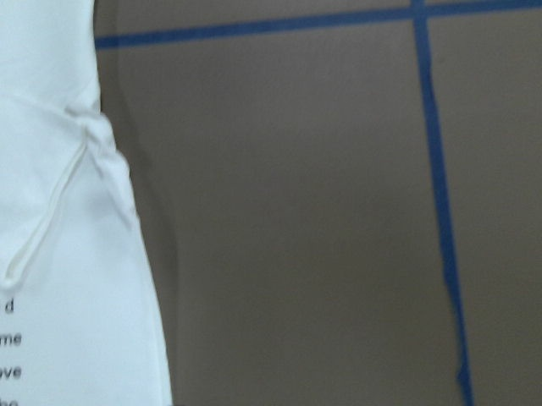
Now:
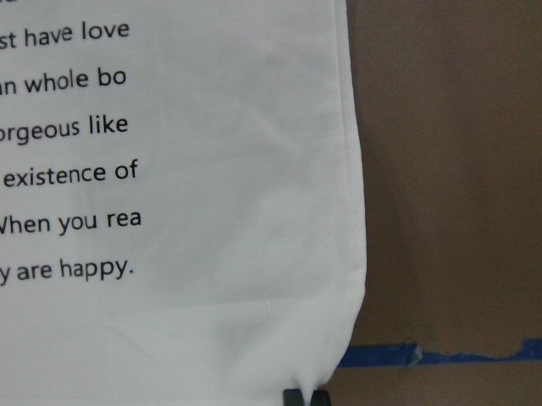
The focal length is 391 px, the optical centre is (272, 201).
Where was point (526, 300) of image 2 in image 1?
out of view
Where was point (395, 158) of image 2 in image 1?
out of view
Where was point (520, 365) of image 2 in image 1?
out of view
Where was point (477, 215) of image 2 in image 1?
out of view
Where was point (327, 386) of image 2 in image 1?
out of view
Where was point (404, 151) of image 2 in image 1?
out of view
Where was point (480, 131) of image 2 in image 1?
out of view
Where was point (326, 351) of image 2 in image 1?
out of view
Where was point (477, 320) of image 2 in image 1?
out of view
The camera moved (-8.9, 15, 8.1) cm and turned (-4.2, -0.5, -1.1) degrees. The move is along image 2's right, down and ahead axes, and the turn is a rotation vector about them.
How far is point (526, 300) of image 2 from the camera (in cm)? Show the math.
Same point in image 1: out of view, so can't triangulate
Depth ≈ 17.9 cm
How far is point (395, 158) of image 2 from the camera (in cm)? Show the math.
Same point in image 1: out of view, so can't triangulate
Depth ≈ 18.2 cm
